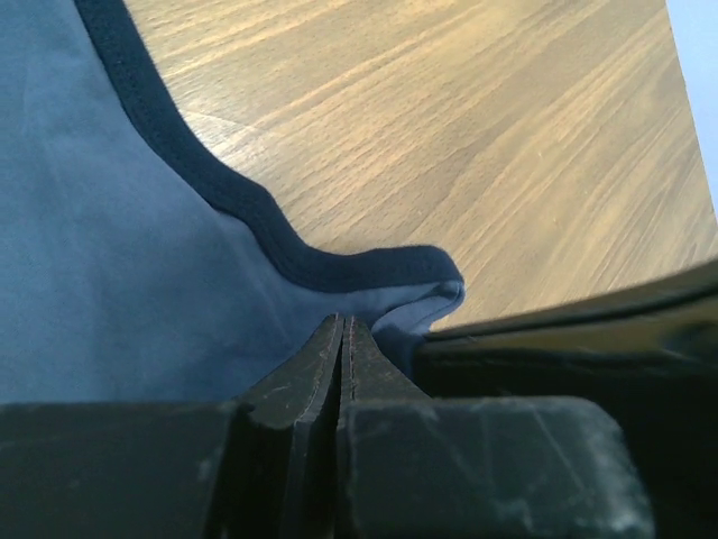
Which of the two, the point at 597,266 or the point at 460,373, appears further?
the point at 597,266

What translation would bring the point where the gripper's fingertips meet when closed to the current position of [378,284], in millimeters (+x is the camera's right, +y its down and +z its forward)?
(12, -13, 20)

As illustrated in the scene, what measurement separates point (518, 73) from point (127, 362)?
241mm

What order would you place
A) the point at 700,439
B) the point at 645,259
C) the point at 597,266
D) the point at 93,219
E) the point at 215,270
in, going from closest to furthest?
the point at 700,439
the point at 93,219
the point at 215,270
the point at 597,266
the point at 645,259

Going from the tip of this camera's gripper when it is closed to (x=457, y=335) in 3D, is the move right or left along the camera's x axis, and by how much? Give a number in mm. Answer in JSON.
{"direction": "right", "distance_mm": 31}

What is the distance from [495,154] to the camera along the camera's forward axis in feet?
0.768

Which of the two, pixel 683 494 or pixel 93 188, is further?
pixel 93 188

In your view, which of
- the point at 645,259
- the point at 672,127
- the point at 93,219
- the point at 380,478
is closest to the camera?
the point at 380,478

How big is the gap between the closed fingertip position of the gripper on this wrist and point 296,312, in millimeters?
21

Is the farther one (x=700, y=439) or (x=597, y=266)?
(x=597, y=266)

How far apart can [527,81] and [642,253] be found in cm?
17.6

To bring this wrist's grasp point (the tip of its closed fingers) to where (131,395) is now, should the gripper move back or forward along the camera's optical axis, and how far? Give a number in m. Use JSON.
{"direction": "back", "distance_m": 0.022}

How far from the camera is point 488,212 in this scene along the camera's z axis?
230mm

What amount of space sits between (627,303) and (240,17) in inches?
5.97

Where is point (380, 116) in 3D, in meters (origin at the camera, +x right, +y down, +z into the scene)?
(0.008, -0.069, 0.189)

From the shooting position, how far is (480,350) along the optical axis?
100mm

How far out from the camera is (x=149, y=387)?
0.131 m

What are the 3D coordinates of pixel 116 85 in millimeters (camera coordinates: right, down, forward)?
(-73, -56, 129)

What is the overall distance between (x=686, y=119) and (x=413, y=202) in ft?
1.125

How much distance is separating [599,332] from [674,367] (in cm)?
1.8

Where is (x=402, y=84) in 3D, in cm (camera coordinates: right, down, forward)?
(1.8, -8.6, 19.6)

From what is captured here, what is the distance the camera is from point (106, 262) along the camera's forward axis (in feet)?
0.412

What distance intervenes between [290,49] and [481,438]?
0.552 ft

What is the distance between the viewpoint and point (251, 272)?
15.1cm

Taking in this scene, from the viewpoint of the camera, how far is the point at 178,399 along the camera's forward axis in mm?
135

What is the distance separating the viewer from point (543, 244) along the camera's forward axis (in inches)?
10.23

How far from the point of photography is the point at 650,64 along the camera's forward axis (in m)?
0.347
